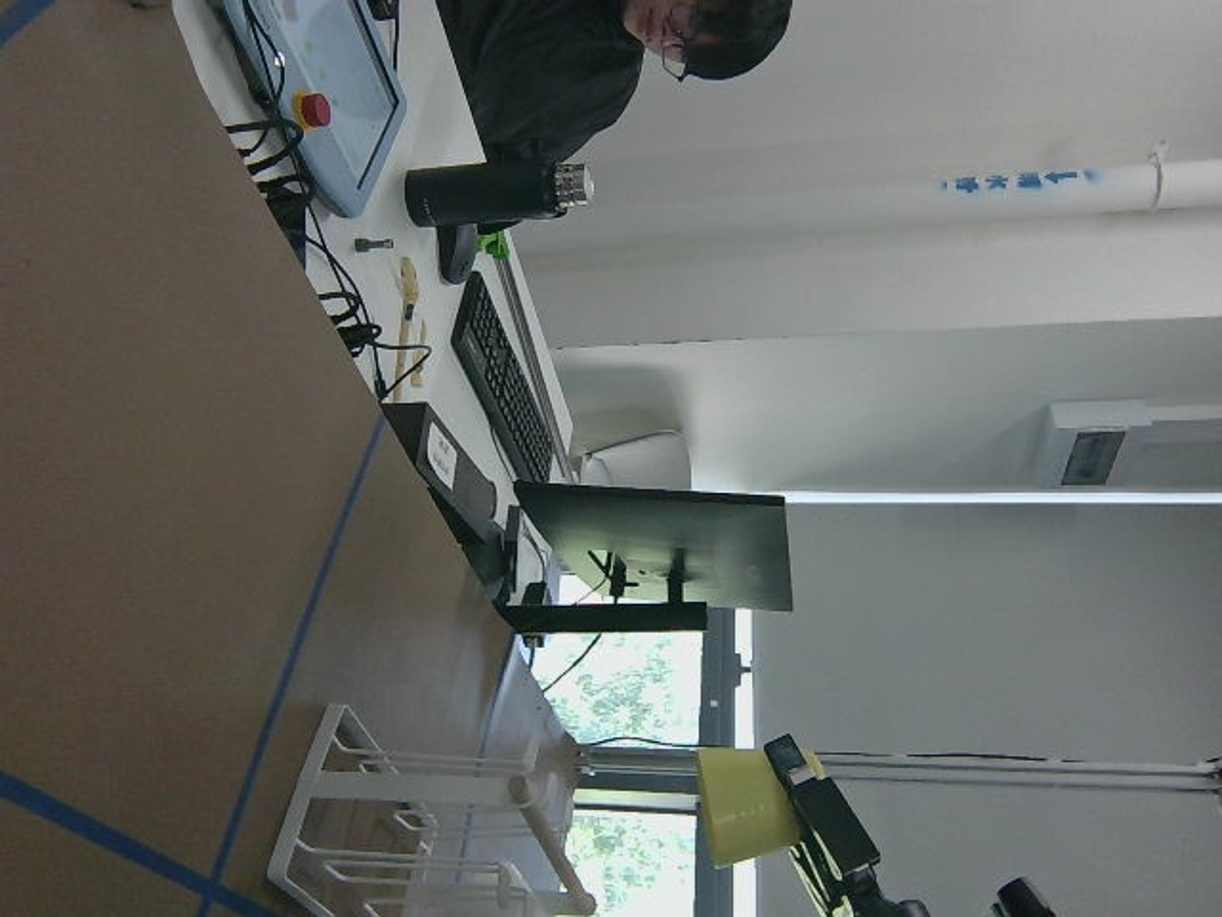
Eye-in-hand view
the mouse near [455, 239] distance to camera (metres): 1.184
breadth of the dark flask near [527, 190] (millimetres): 67
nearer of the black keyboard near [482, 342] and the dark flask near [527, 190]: dark flask
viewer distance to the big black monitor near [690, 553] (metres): 1.150
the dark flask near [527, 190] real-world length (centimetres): 22.9
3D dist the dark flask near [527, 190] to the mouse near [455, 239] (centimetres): 16.5
